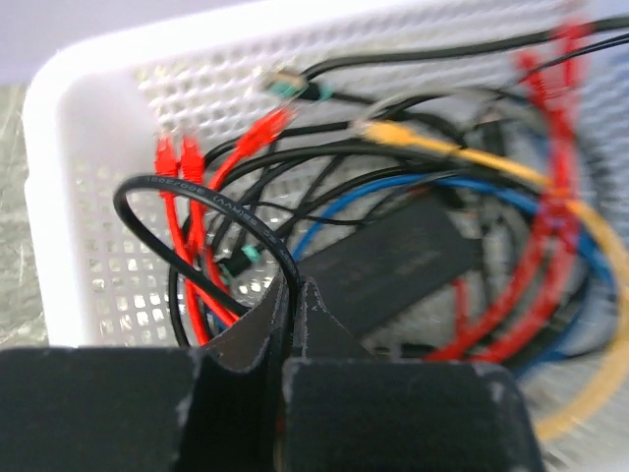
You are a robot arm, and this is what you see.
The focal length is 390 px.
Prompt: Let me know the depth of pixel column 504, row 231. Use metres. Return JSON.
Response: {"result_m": 0.277}

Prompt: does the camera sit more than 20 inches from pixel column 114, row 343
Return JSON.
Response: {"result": false}

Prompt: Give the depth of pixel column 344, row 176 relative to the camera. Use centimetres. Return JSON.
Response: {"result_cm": 26.7}

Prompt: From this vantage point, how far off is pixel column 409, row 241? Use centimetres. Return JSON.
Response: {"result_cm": 23.5}

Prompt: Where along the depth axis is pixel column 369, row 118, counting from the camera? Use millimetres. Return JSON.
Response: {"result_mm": 254}

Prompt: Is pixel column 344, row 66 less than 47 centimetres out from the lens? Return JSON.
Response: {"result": true}

